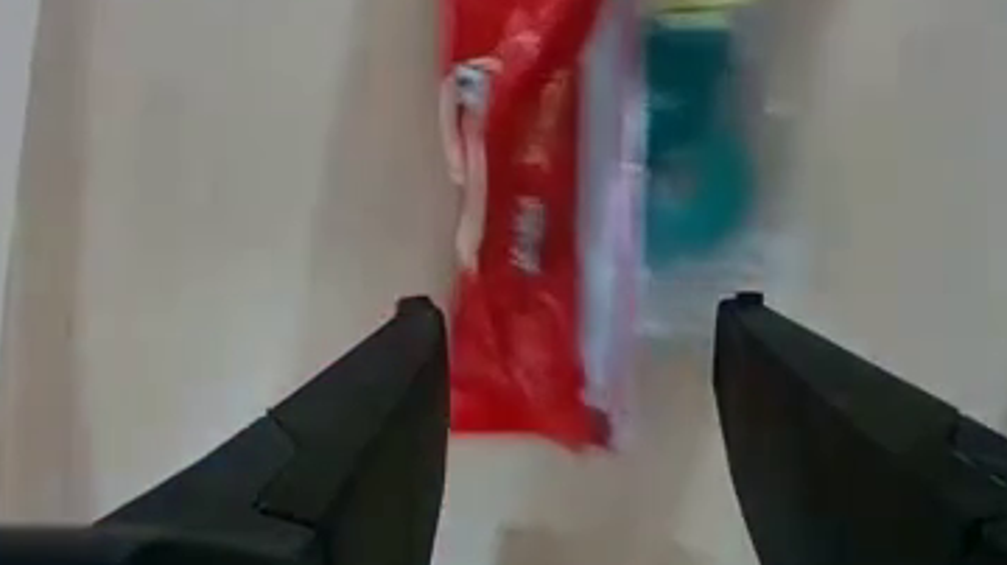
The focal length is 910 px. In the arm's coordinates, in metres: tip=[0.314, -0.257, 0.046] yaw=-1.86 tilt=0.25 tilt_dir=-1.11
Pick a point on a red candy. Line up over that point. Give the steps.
Red candy: at (530, 146)
Where the gripper would land: (541, 278)
Error right in the picture ≈ -0.002 m
Error up in the picture ≈ 0.019 m
Picture right, in the arm's axes = (cos(yaw), sin(yaw)) = (cos(-1.86), sin(-1.86)) = (-0.285, -0.958)
Picture up, in the arm's axes = (-sin(yaw), cos(yaw)) = (0.958, -0.285)
Move = error right × picture right + error up × picture up = -0.002 × (-0.285, -0.958) + 0.019 × (0.958, -0.285) = (0.019, -0.003) m
New position = tip + move = (0.314, -0.257) + (0.019, -0.003) = (0.333, -0.260) m
Distance to move = √(0.019² + (-0.003)²) = 0.019 m
Lined up already (within 0.02 m)? 0.019 < 0.02, so yes
